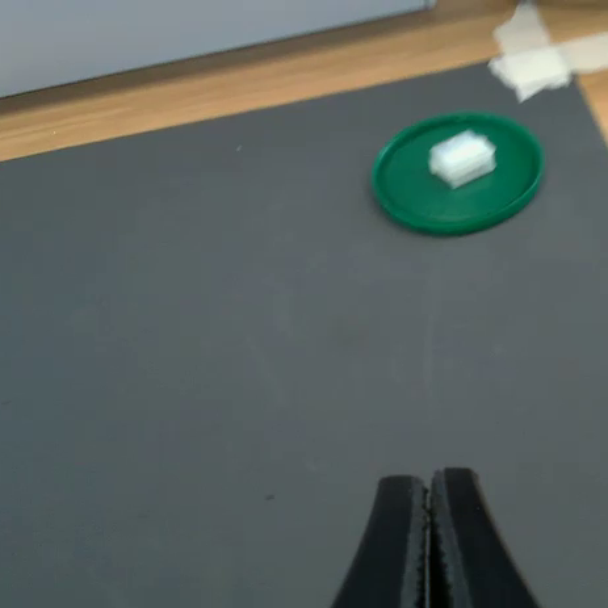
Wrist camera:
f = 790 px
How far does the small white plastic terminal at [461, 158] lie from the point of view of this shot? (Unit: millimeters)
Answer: around 411 millimeters
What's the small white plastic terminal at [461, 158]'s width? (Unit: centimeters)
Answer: around 3.4 centimeters
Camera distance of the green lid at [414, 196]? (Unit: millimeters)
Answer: around 408 millimeters
